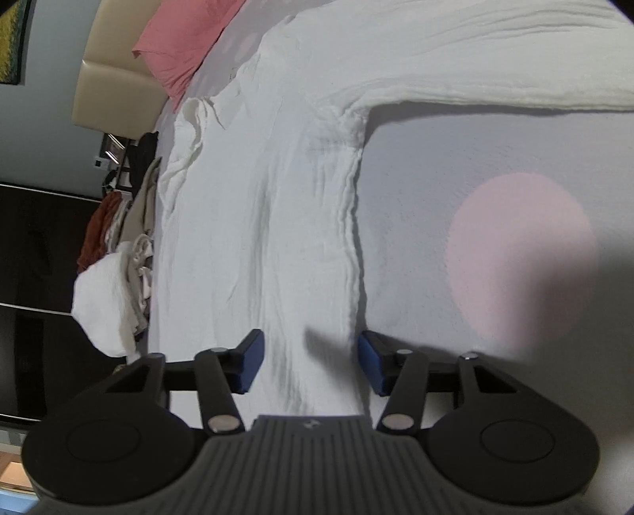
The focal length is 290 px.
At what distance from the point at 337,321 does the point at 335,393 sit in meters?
0.04

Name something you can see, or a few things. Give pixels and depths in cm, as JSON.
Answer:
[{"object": "sleeve", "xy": [495, 93], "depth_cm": 11.5}, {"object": "bed", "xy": [456, 166], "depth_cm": 13.8}, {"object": "pink pillow", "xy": [186, 40], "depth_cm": 72.9}, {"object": "beige headboard", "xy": [115, 87], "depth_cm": 103.3}]

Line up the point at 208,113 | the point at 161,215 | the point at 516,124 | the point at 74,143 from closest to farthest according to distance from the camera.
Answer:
the point at 516,124 < the point at 208,113 < the point at 161,215 < the point at 74,143

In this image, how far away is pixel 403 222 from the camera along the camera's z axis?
0.16m

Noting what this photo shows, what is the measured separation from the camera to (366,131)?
189 mm

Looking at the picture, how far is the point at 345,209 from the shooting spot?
0.628 feet

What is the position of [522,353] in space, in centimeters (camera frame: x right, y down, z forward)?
(9.3, 3.9, 10.2)

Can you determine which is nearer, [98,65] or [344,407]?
[344,407]

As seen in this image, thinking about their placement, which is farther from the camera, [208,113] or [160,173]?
[160,173]

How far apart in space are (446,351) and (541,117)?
0.431ft

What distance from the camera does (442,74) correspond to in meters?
0.14

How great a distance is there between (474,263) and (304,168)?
15.1 cm

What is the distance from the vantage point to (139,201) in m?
0.83

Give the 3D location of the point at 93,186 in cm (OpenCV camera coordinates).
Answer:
(-167.9, -60.0, 175.8)

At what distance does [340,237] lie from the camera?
0.19 metres

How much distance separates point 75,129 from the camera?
1.23m

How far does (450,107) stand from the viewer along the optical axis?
0.464 feet

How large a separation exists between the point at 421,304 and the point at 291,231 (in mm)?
120
